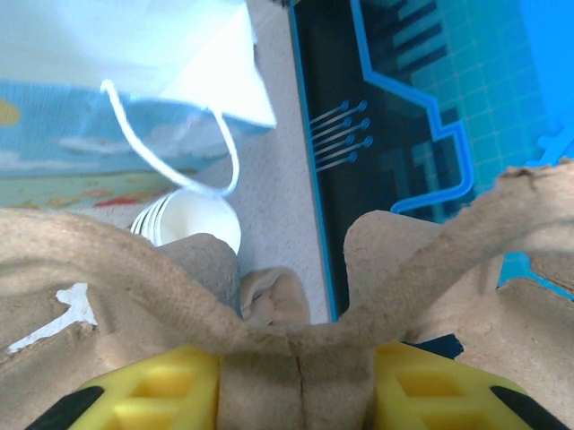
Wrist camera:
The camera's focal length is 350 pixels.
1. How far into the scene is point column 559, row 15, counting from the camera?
Approx. 18.5in.
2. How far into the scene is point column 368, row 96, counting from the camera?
Approx. 26.6in.
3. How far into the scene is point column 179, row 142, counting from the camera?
Approx. 10.7in.
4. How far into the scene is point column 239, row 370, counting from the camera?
Approx. 2.5in.
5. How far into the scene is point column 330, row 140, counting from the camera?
Approx. 29.1in.
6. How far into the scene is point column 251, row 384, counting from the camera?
Approx. 2.4in.
